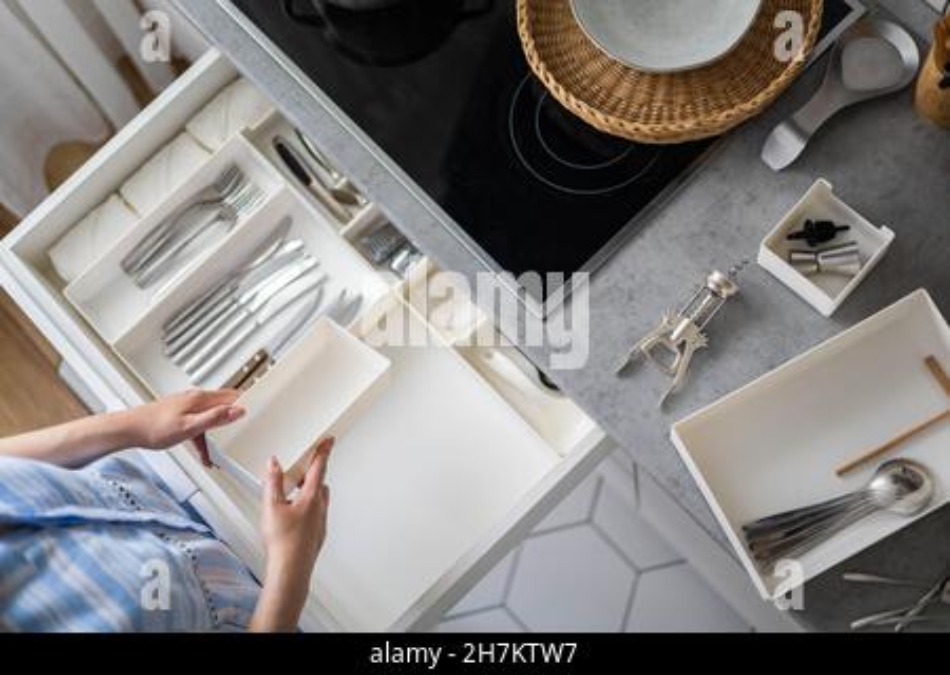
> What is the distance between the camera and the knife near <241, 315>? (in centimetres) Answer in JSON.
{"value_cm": 217.4}
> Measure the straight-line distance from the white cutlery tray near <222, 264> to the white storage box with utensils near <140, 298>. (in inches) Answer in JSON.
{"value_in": 4.5}
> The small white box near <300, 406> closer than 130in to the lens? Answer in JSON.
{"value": true}
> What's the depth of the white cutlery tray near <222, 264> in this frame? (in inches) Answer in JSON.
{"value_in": 85.9}
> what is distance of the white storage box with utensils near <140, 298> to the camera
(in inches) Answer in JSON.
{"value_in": 86.5}
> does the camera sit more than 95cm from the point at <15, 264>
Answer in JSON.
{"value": true}
